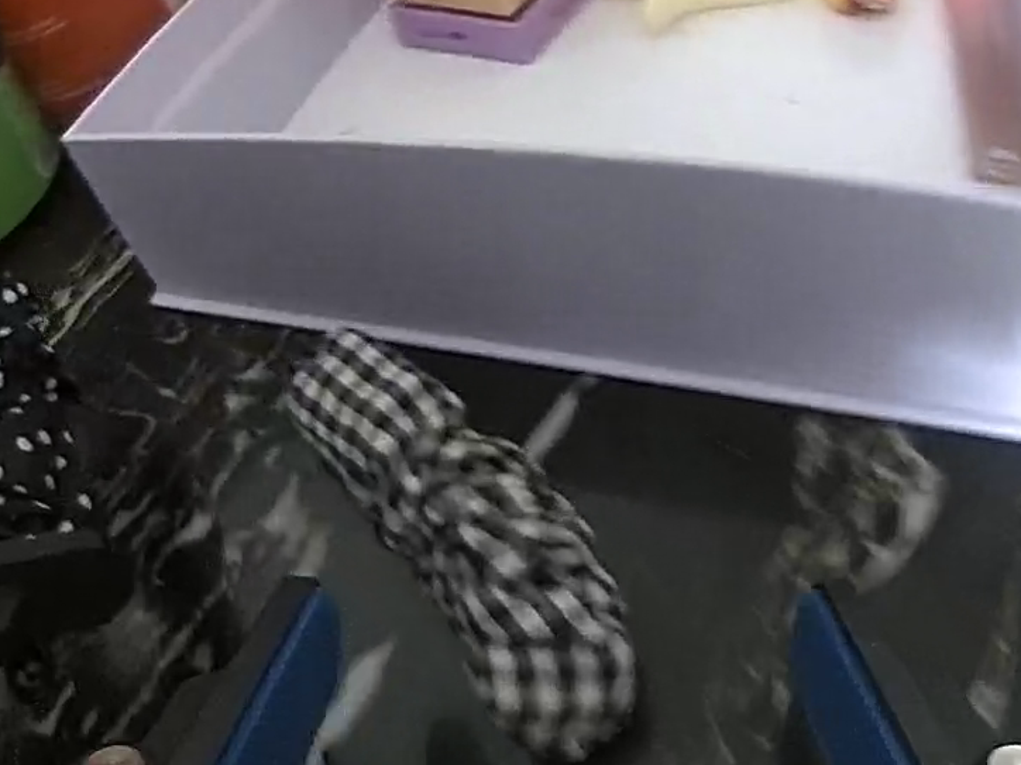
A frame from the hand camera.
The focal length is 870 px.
Is the list [the checkered scrunchie at (487, 533), the polka-dot scrunchie at (17, 476)] already sorted by image x from smallest to largest, with x growing rightward? -> no
Should I tell a person facing the camera to turn to their right from the checkered scrunchie at (487, 533) to find the polka-dot scrunchie at (17, 476)? -> yes
